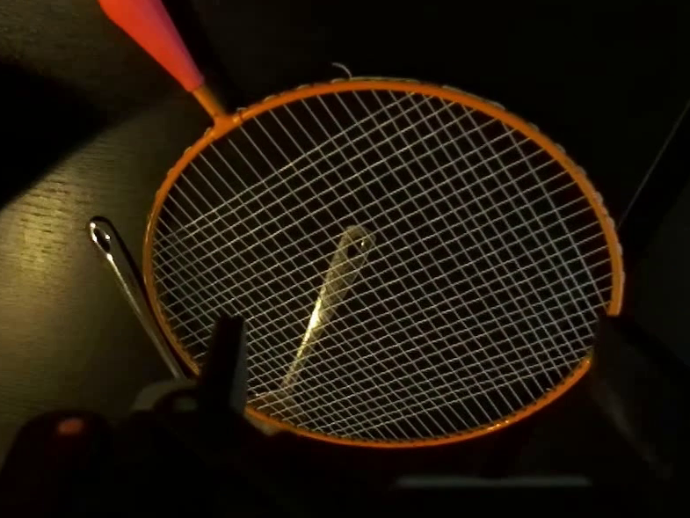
How far does point (322, 38) lie from the point of view of this shot? I need it in cm. Roughly is fine. -> Close to 33 centimetres.
Out of point (619, 238) and point (274, 12), which is closer in? -> Point (274, 12) is nearer the lens.
Need depth of point (570, 301) from the camera. I need it in cm. Roughly is fine. -> I'd say 42 centimetres.
how far apart point (322, 38) and point (274, 12)
I need it in cm. Roughly is fine. -> Somewhere around 3 centimetres.
